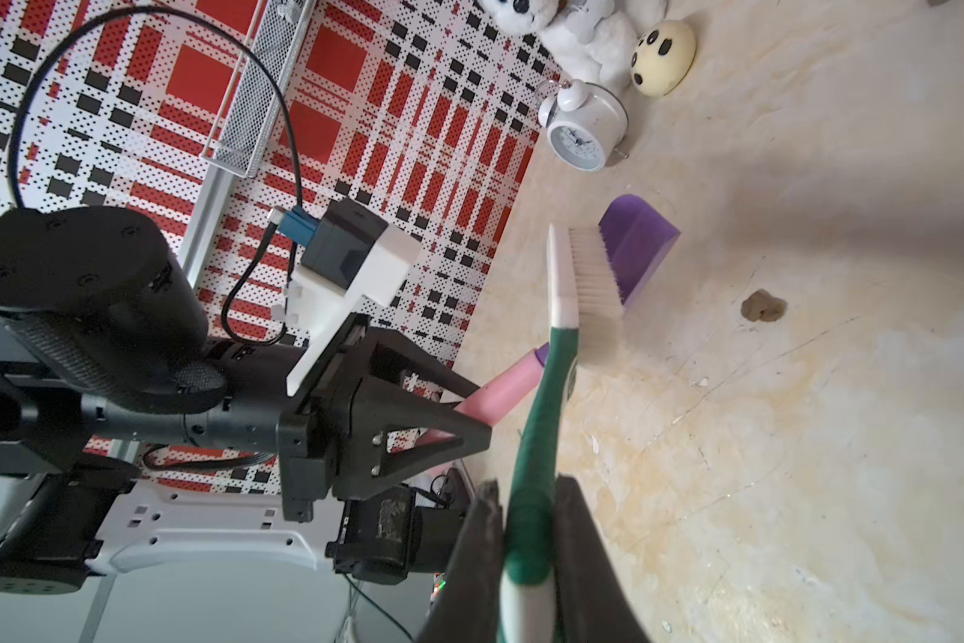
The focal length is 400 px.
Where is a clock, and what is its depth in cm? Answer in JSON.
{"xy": [582, 115], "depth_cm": 42.0}
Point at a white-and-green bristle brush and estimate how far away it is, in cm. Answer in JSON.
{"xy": [587, 310], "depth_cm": 15.6}
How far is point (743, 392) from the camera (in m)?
0.256
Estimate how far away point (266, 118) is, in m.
0.560
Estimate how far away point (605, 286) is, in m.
0.169
